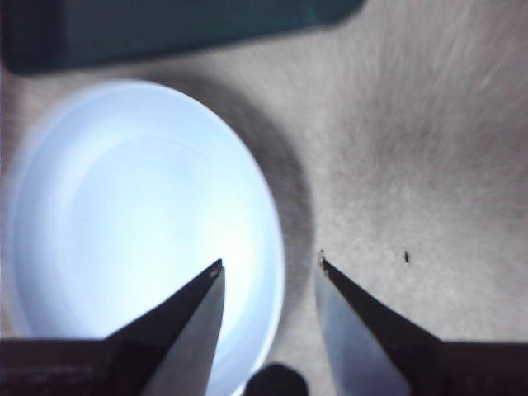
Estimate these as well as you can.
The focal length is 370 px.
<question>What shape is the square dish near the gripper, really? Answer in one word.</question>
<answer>Round</answer>
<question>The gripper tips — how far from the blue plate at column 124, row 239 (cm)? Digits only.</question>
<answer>15.5</answer>
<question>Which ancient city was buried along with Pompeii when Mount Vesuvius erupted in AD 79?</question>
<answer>Herculaneum was also buried by the eruption of Mount Vesuvius in AD 79.</answer>
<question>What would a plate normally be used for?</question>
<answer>Holding or serving food</answer>
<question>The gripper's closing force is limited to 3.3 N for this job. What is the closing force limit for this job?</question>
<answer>The closing force is limited to 3.3 N.</answer>
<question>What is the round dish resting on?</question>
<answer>The round dish is resting on a brownish-grey surface.</answer>
